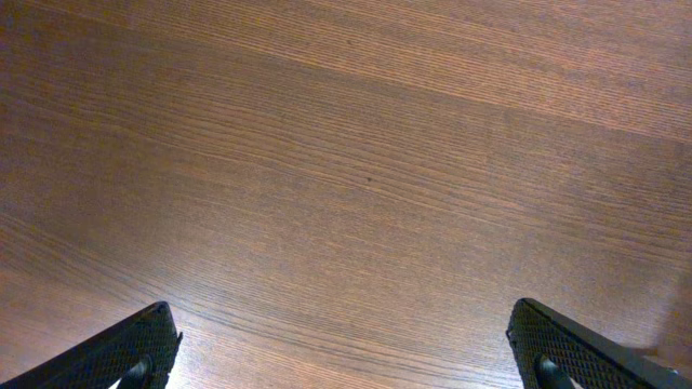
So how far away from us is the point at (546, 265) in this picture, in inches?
Somewhere near 12.4 in.
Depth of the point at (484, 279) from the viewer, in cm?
About 32.1 cm from the camera.
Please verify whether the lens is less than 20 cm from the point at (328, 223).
No.
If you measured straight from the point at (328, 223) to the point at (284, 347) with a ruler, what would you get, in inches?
They're about 5.2 in apart.
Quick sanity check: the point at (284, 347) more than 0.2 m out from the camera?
Yes.
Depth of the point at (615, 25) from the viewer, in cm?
30.1 cm, roughly.
